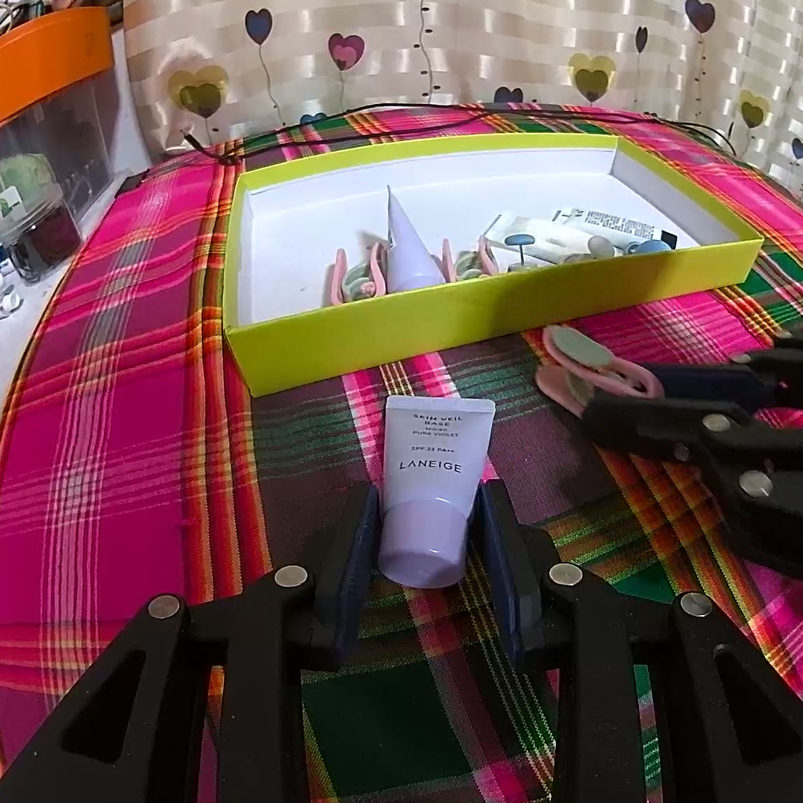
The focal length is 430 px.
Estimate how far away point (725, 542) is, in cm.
11.6
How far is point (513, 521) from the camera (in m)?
0.099
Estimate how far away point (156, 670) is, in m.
0.047
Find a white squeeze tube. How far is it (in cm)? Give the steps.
Location: (434, 456)
Edge pixels: (382, 490), (474, 494)
Size in the image = √((474 − 382)² + (494 − 490)²) = 92 px
True size ≈ 2.5 cm
Depth = focal length × true size / size in the image = 430 × 2.5 / 92 = 11.7 cm
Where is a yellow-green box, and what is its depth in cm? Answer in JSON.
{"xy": [298, 210], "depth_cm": 24.7}
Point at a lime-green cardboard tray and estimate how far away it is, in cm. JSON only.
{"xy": [287, 352], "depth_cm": 14.6}
